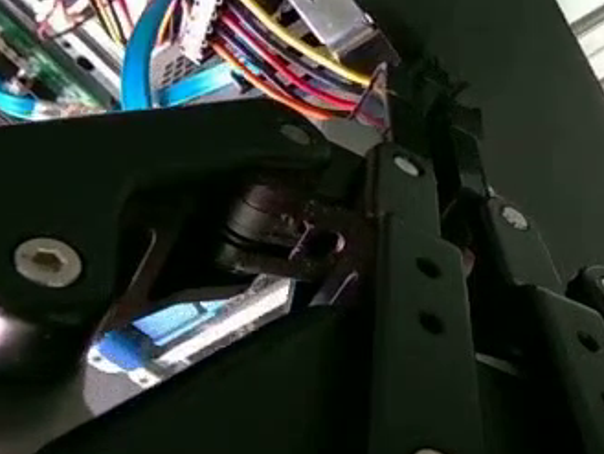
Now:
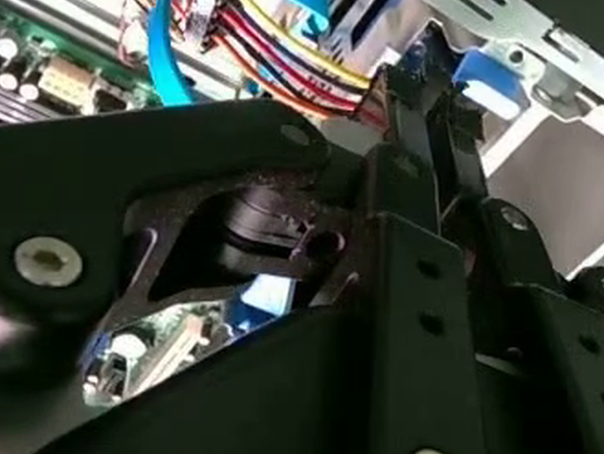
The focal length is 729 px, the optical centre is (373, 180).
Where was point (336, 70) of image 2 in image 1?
moved
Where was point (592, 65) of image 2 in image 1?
hidden
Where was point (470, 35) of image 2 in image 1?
hidden
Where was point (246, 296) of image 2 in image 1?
hidden
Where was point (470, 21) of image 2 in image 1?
hidden
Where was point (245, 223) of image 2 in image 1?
moved
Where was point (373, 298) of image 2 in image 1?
on the gripper
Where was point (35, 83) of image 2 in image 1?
out of view
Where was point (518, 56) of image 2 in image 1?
hidden
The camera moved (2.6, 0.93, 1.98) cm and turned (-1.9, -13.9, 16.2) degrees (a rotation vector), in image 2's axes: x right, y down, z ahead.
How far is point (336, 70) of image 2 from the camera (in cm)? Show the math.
In image 1: it moved, so can't triangulate
Depth by eye ≈ 15.6 cm
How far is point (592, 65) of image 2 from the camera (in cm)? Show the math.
In image 1: hidden, so can't triangulate
Depth by eye ≈ 16.3 cm
